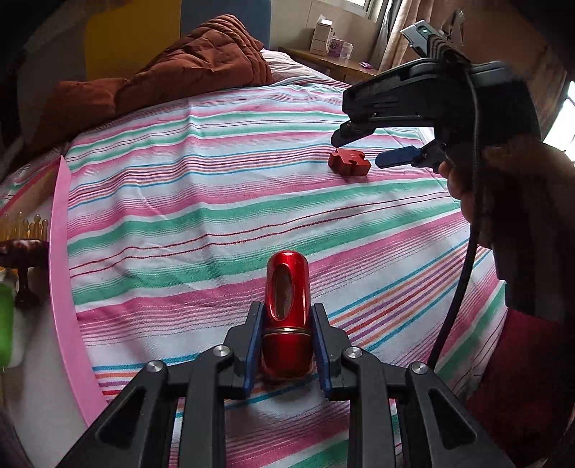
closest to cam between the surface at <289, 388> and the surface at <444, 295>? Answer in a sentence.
Between the surface at <444, 295> and the surface at <289, 388>, the nearer to the camera turns out to be the surface at <289, 388>.

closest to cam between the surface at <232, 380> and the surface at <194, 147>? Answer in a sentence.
Between the surface at <194, 147> and the surface at <232, 380>, the nearer to the camera turns out to be the surface at <232, 380>.

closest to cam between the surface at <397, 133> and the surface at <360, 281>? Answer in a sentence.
Between the surface at <360, 281> and the surface at <397, 133>, the nearer to the camera turns out to be the surface at <360, 281>.

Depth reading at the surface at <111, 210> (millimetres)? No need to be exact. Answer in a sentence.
The z-distance from the camera to the surface at <111, 210> is 143 mm.

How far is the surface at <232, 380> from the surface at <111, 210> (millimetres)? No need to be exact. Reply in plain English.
Straight-line distance, the surface at <232, 380> to the surface at <111, 210>: 170 mm.

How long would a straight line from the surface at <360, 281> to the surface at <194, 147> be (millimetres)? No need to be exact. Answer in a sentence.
The segment joining the surface at <360, 281> and the surface at <194, 147> has a length of 205 mm.

